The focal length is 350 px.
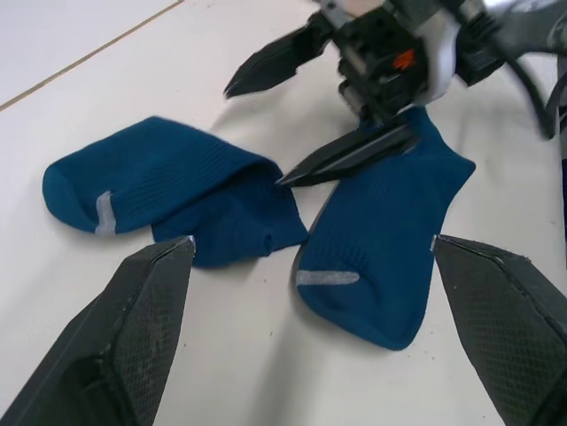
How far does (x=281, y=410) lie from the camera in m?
0.154

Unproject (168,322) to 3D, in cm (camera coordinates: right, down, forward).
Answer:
(-2.6, 2.5, 7.9)

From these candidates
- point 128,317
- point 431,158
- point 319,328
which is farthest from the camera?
point 431,158

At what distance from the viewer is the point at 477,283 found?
78 millimetres

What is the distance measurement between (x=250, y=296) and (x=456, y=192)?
0.163 metres

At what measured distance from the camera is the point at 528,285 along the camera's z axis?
6.5 cm

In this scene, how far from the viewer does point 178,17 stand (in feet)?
1.029

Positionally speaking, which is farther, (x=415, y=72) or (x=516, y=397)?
(x=415, y=72)

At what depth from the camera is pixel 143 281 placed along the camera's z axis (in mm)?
67

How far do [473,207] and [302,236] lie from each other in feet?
0.460

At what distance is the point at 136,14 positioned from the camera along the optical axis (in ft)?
0.988

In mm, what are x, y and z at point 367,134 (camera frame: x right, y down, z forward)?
(47, -44, 197)

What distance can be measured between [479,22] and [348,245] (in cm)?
13.7

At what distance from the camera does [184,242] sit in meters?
0.092

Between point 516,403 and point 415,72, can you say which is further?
point 415,72

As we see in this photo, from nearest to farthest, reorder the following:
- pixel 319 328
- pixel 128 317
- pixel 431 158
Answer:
1. pixel 128 317
2. pixel 319 328
3. pixel 431 158

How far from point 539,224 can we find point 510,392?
0.241 meters

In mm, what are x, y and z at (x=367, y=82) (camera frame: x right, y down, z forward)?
(45, -70, 189)

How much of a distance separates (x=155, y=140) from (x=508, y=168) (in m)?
0.272

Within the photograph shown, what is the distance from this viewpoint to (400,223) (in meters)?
0.212

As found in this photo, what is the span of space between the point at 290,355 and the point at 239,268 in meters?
0.051

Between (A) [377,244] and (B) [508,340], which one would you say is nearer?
(B) [508,340]

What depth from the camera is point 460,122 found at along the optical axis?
0.993 ft
